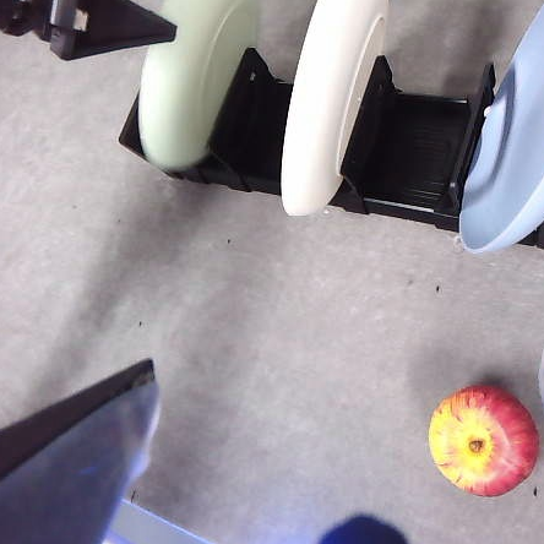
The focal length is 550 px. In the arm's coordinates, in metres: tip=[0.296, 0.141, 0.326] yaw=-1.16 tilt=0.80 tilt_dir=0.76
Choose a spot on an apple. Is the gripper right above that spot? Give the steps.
Apple: pixel (483, 430)
Going straight down, the gripper lands at: (490, 451)
Gap right in the picture ≈ 0.003 m
Gap up in the picture ≈ 0.010 m
Picture right, in the arm's axes = (cos(yaw), sin(yaw)) = (cos(-1.16), sin(-1.16)) = (0.399, -0.917)
Picture up, in the arm's axes = (-sin(yaw), cos(yaw)) = (0.917, 0.399)
Move = gap right × picture right + gap up × picture up = 0.003 × (0.399, -0.917) + 0.010 × (0.917, 0.399) = (0.010, 0.001) m
New position = tip + move = (0.296, 0.141) + (0.010, 0.001) = (0.306, 0.142) m
Distance to move = √(0.010² + 0.001²) = 0.010 m
Lined up (within 0.02 m)? 0.010 < 0.02, so yes
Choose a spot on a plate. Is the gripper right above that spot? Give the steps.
Plate: pixel (505, 178)
Going straight down, the gripper lands at: (490, 451)
Gap right in the picture ≈ 0.032 m
Gap up in the picture ≈ 0.199 m
Picture right, in the arm's axes = (cos(yaw), sin(yaw)) = (cos(-1.16), sin(-1.16)) = (0.399, -0.917)
Picture up, in the arm's axes = (-sin(yaw), cos(yaw)) = (0.917, 0.399)
Move = gap right × picture right + gap up × picture up = 0.032 × (0.399, -0.917) + 0.199 × (0.917, 0.399) = (0.195, 0.050) m
New position = tip + move = (0.296, 0.141) + (0.195, 0.050) = (0.491, 0.191) m
Distance to move = √(0.195² + 0.050²) = 0.201 m
Lined up (within 0.02 m)? 0.201 ≥ 0.02, so no
